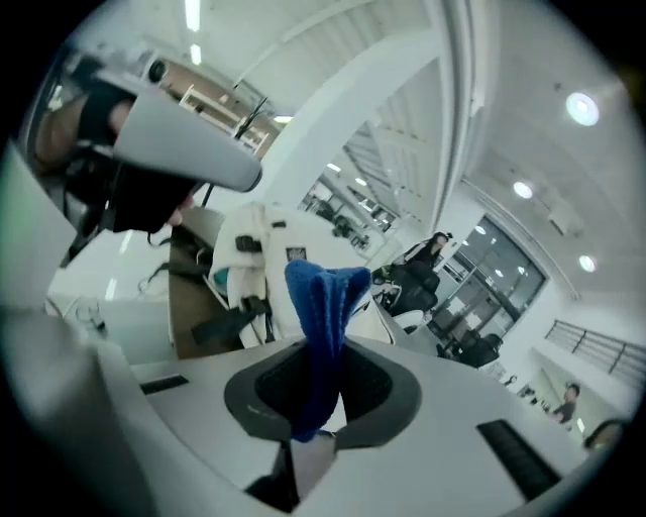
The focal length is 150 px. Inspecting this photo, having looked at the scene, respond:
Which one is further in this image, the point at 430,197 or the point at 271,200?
the point at 430,197

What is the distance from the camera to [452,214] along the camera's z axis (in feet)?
14.203

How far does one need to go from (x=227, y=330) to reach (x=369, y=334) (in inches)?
11.09

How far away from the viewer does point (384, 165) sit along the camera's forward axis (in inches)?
44.85

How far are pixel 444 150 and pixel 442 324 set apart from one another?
17.533 feet

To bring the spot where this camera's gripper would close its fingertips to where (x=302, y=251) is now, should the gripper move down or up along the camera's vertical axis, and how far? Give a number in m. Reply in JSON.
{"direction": "up", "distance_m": 0.066}

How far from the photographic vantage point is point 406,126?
163.4cm

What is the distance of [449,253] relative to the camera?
4315 millimetres

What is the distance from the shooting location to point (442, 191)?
7.668 ft

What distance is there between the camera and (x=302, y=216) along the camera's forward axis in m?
0.353

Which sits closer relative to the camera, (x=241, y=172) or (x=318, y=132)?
(x=241, y=172)

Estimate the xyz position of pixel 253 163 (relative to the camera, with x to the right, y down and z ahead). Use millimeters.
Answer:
(-44, -58, 78)

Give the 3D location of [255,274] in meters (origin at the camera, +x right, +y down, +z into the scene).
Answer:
(-0.113, 0.024, 0.230)

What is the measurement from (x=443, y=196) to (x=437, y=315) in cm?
408.6

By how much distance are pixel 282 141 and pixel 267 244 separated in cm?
68.2

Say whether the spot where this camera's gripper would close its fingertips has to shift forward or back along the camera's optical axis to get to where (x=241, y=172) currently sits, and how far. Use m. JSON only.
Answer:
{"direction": "back", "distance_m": 0.031}

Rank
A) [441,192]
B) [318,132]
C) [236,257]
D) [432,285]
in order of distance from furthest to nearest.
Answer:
[441,192] > [432,285] > [318,132] > [236,257]

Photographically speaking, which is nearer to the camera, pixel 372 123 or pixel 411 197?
pixel 372 123

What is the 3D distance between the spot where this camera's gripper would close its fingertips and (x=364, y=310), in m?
0.253

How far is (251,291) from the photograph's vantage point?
0.690ft

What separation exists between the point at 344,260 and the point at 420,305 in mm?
1276

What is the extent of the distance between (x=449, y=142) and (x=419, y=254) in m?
1.463

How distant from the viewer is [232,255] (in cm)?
22.6

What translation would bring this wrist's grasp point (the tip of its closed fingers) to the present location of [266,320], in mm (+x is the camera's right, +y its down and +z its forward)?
(-77, 34, 93)

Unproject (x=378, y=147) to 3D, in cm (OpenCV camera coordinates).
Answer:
(37.7, -81.6, 93.8)

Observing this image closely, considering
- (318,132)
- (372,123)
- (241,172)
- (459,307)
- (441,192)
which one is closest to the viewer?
(241,172)

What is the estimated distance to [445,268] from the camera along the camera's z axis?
4.566 metres
